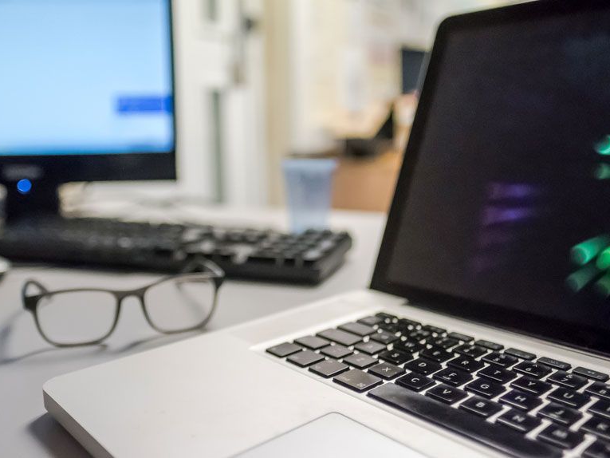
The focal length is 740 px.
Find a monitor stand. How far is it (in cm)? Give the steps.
Position in the image: (32, 202)
Edges: (5, 206), (60, 198)
Span in the image = √((60 - 5)² + (206 - 198)²) = 56 px
Physical span ≈ 6.0 cm
Depth = focal length × physical span / span in the image = 740 × 6.0 / 56 = 79.3 cm
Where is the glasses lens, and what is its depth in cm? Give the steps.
Position in the image: (76, 316)
Edges: (38, 321), (116, 312)
Span in the image = √((116 - 38)² + (321 - 312)²) = 79 px
Physical span ≈ 5.6 cm
Depth = focal length × physical span / span in the image = 740 × 5.6 / 79 = 52.5 cm
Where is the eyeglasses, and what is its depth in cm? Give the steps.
Position in the image: (107, 306)
Edges: (33, 317), (217, 294)
Span in the image = √((217 - 33)² + (317 - 294)²) = 185 px
Physical span ≈ 13.5 cm
Depth = focal length × physical span / span in the image = 740 × 13.5 / 185 = 54.0 cm
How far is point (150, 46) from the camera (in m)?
0.819
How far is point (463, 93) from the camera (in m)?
0.512
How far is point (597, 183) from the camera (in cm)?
43.9
